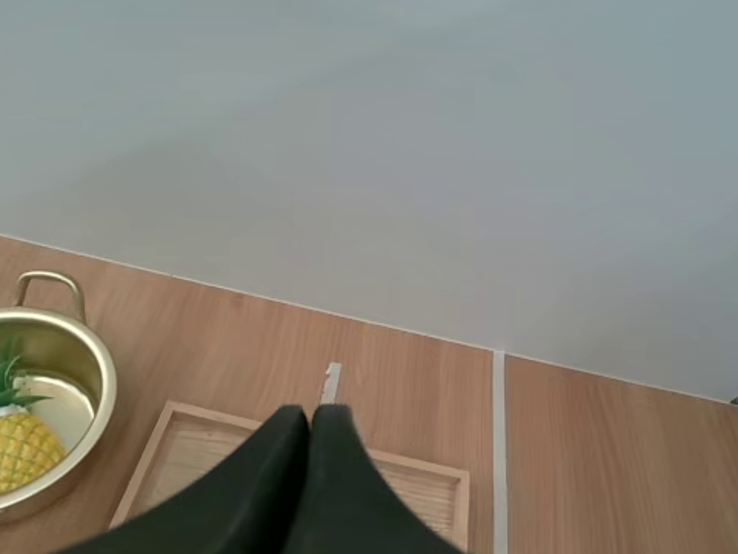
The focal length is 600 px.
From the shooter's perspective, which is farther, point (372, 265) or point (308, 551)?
point (372, 265)

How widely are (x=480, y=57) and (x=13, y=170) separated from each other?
1.378 feet

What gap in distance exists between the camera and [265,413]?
1.733ft

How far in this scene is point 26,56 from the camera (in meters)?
0.436

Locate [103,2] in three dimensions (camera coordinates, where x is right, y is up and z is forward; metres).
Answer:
(-0.175, 0.182, 0.391)

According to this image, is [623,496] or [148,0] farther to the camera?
[623,496]

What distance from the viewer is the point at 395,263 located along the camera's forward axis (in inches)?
21.49

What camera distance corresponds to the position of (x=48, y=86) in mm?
454

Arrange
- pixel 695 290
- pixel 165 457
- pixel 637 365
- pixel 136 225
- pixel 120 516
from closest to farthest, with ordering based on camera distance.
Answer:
pixel 120 516
pixel 165 457
pixel 695 290
pixel 136 225
pixel 637 365

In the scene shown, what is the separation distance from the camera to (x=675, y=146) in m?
0.411

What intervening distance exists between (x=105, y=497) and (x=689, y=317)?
20.56 inches

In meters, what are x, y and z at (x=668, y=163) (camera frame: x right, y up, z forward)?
(0.216, 0.082, 0.422)

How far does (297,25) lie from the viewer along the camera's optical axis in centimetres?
38.0

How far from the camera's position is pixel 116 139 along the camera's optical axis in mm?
484

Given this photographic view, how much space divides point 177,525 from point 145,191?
0.504 metres

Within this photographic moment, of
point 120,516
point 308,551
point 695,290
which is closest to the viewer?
point 308,551

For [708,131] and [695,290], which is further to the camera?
[695,290]

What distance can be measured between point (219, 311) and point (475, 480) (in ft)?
0.950

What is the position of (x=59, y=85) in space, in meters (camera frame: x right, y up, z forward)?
(-0.236, 0.146, 0.452)

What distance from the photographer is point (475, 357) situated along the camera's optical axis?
610 millimetres

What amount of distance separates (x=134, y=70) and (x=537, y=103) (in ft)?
0.941

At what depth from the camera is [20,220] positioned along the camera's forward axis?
23.01 inches

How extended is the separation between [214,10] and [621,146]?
292 mm
